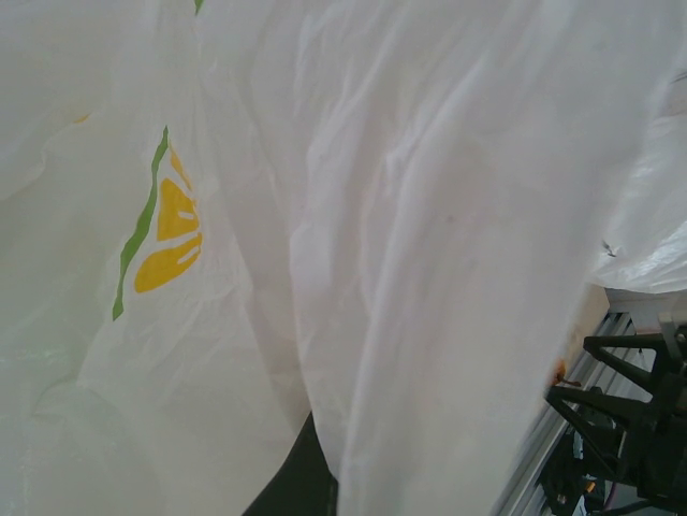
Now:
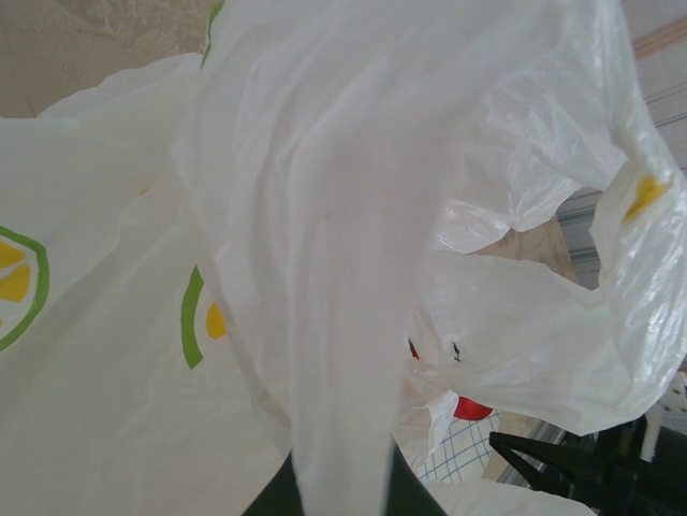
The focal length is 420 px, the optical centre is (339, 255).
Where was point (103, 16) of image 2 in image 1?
out of view
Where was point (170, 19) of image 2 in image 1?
out of view
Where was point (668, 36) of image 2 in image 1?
out of view
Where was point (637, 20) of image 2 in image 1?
out of view
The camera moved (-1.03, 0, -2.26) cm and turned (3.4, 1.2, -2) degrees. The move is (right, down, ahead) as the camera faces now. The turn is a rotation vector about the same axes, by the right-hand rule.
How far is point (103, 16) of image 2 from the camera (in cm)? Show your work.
Same point in image 1: out of view, so can't triangulate
Depth ≈ 28.2 cm
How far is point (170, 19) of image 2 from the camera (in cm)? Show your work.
Same point in image 1: out of view, so can't triangulate
Depth ≈ 31.3 cm
